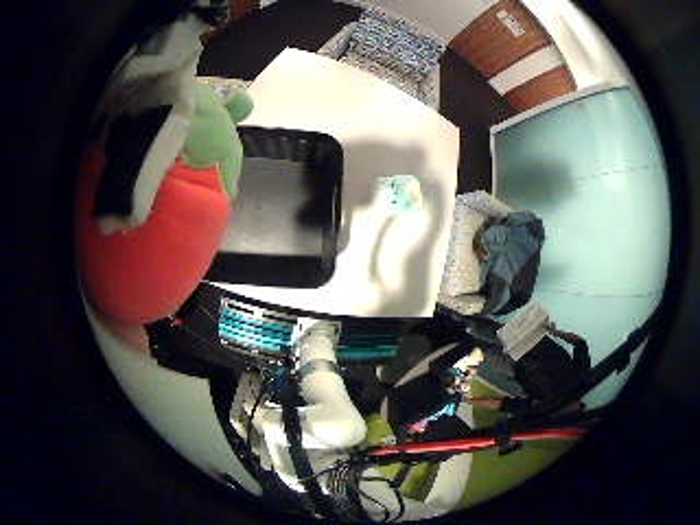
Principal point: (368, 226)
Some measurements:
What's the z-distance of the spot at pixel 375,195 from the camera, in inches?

It's about 18.4 in away.

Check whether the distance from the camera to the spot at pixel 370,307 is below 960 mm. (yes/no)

yes

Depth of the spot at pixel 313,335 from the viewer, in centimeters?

Around 39.2 cm.

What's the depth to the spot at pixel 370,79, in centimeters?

About 48.6 cm.

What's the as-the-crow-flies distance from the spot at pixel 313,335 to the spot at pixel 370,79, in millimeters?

Estimated: 876 mm.

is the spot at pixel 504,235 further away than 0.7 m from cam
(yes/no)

yes

